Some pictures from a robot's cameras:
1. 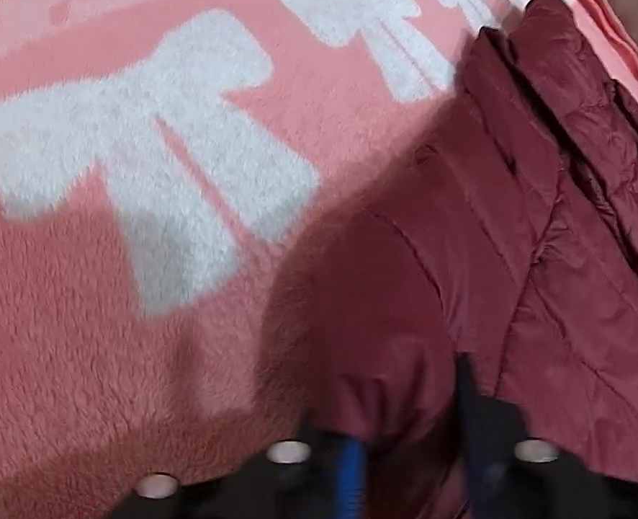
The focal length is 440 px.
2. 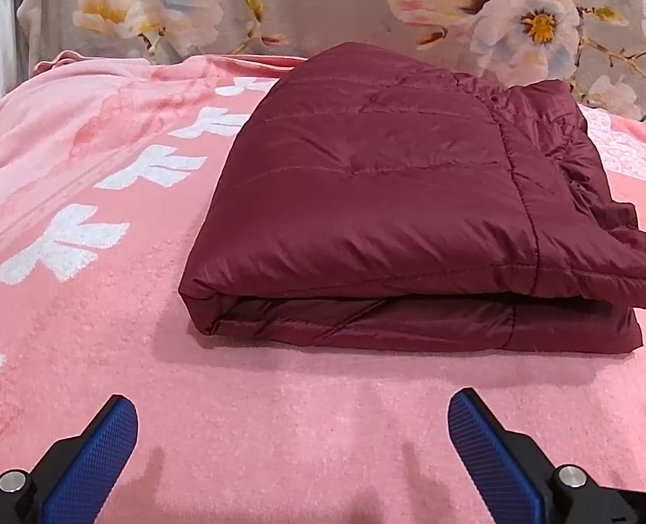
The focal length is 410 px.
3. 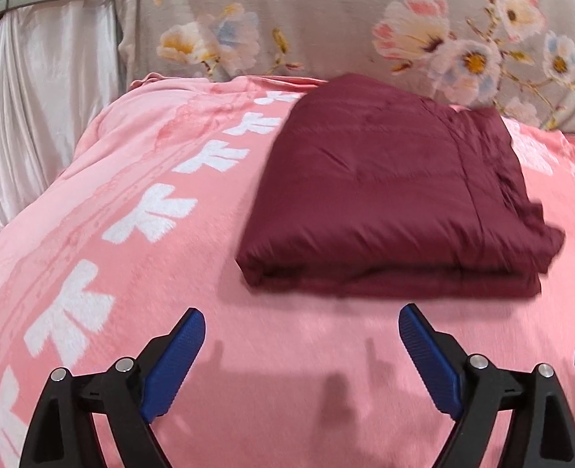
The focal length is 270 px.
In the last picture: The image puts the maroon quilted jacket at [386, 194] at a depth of 6 inches.
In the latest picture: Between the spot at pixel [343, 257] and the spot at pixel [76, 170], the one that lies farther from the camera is the spot at pixel [76, 170].
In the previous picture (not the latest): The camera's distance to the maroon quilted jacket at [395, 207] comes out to 6 inches.
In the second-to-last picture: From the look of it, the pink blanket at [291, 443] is 6 inches from the camera.
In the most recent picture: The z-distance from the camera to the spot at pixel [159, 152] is 16 inches.
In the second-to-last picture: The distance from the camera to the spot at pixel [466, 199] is 6 inches.
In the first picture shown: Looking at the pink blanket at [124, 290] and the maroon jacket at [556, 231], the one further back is the maroon jacket.
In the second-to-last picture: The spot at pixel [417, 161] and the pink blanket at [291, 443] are 5 inches apart.
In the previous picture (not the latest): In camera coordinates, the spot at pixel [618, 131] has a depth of 21 inches.
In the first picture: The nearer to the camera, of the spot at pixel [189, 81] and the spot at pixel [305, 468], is the spot at pixel [305, 468].
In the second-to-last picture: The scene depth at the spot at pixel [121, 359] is 7 inches.
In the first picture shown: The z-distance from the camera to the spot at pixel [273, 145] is 6 inches.
